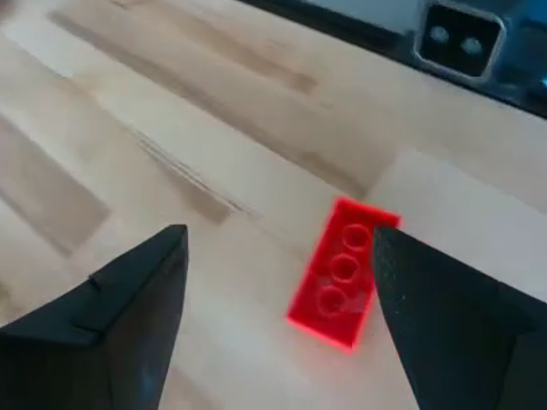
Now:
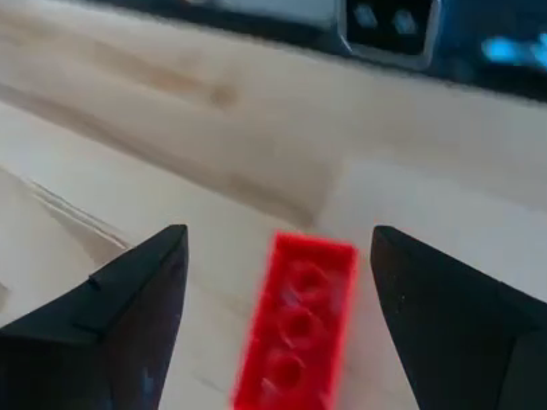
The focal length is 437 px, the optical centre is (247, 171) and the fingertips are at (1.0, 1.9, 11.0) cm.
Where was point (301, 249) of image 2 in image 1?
[356, 213]
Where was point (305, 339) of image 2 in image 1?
[350, 278]
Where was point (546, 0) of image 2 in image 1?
out of view
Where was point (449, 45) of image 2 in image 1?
[507, 71]
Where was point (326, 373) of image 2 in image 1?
[362, 305]
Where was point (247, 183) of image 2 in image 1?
[316, 157]
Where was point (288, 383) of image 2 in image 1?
[331, 308]
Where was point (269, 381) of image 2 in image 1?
[317, 304]
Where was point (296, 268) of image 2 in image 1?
[349, 227]
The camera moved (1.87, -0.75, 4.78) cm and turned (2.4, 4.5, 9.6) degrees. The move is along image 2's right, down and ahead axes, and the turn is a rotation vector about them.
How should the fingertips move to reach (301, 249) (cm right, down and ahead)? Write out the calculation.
Match in image 1: (356, 213)
Lens distortion: small
Without the rotation = (356, 213) rotated by (-2.4, -4.5, -9.6) degrees = (328, 215)
Shift in y = 215 - 249 = -34 px
Pixels from centre = 215 - 171 = 44 px
Depth = (focal length * move down - pixels from centre * move ahead) / shift = (437 * (-0.75) - 44 * 4.78) / (-34) = (-327.75 - 210.32) / (-34) = -538.07 / (-34) = 15.8 cm
Right of the camera = (x - centre x) * depth / focal length = (301 - 247) * 15.8 / 437 = 2.0 cm
Down from the camera = (y - centre y) * depth / focal length = (249 - 171) * 15.8 / 437 = 2.8 cm
From the fingertips = (right, down, depth) - fingertips = (2.0, 2.8, 15.8) - (1.0, 1.9, 11.0) = (1.0, 0.9, 4.8) cm
If I closed now, would that point be between the fingertips? no
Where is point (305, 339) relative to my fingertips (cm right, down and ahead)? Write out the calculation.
Match in image 1: (350, 278)
Lens distortion: small
Without the rotation = (350, 278) rotated by (-2.4, -4.5, -9.6) degrees = (333, 280)
Shift in y = 280 - 339 = -59 px
Pixels from centre = 280 - 171 = 109 px
Depth = (focal length * move down - pixels from centre * move ahead) / shift = (437 * (-0.75) - 109 * 4.78) / (-59) = (-327.75 - 521.02) / (-59) = -848.77 / (-59) = 14.4 cm
Right of the camera = (x - centre x) * depth / focal length = (305 - 247) * 14.4 / 437 = 1.9 cm
Down from the camera = (y - centre y) * depth / focal length = (339 - 171) * 14.4 / 437 = 5.5 cm
From the fingertips = (right, down, depth) - fingertips = (1.9, 5.5, 14.4) - (1.0, 1.9, 11.0) = (0.9, 3.6, 3.4) cm
If I closed now, would that point be between the fingertips? no
